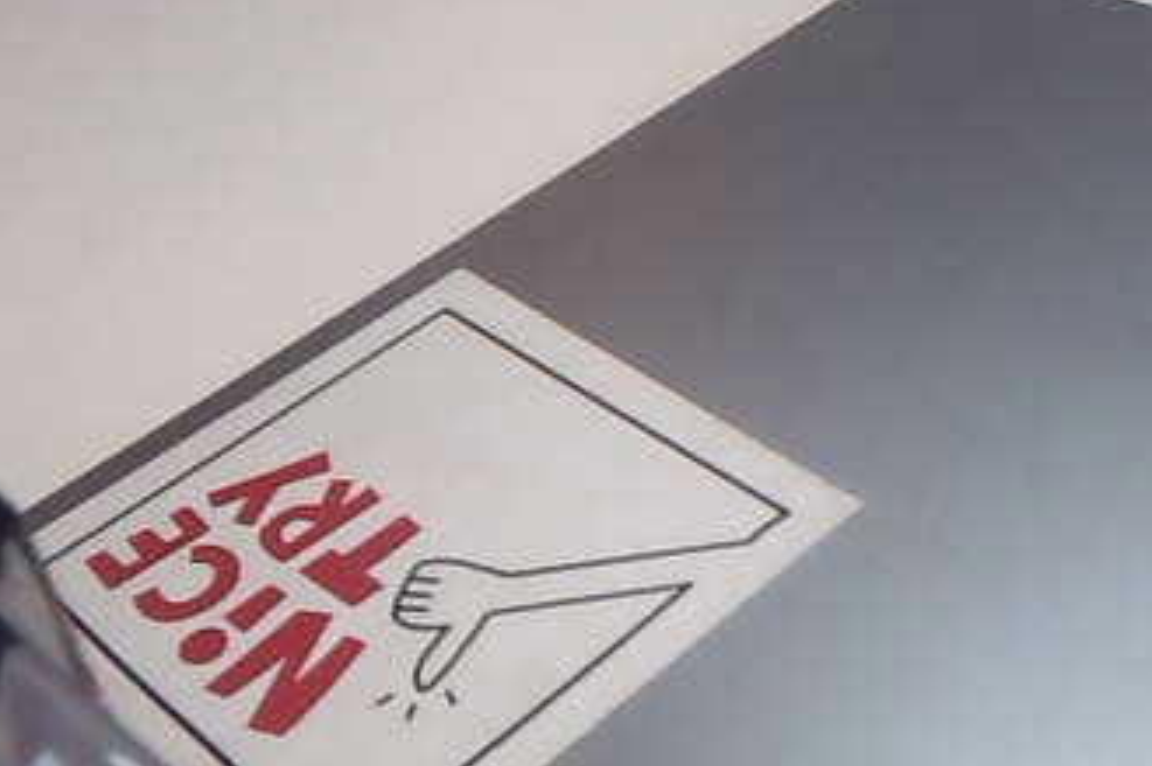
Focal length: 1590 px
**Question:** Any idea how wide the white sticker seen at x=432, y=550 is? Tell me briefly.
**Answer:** 8.4cm or so.

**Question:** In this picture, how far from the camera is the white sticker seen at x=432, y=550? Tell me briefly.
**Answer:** 22.1cm, roughly.

